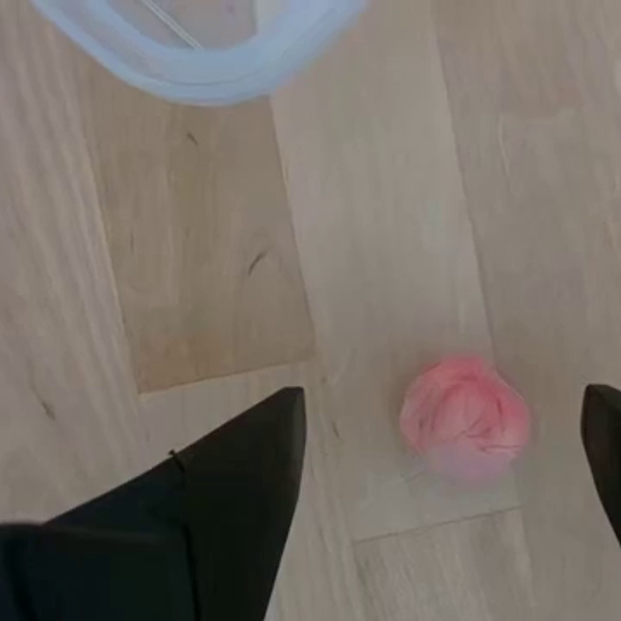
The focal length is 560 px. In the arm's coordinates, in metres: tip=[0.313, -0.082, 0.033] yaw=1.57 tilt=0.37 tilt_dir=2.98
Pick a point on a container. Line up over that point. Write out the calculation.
Container: at (207, 52)
Where the gripper would land: (423, 388)
Offset right in the image: about -0.056 m
Offset up in the image: about 0.086 m
Image right, in the arm's axes = (cos(yaw), sin(yaw)) = (cos(1.57), sin(1.57)) = (0.001, 1.000)
Image up, in the arm's axes = (-sin(yaw), cos(yaw)) = (-1.000, 0.001)
Move = offset right * image right + offset up * image up = -0.056 * (0.001, 1.000) + 0.086 * (-1.000, 0.001) = (-0.086, -0.056) m
Target = tip + move = (0.313, -0.082) + (-0.086, -0.056) = (0.227, -0.138) m
Length of the move = sqrt((-0.086)^2 + (-0.056)^2) = 0.103 m
Lined up already (within 0.02 m)? 0.103 >= 0.02, so no
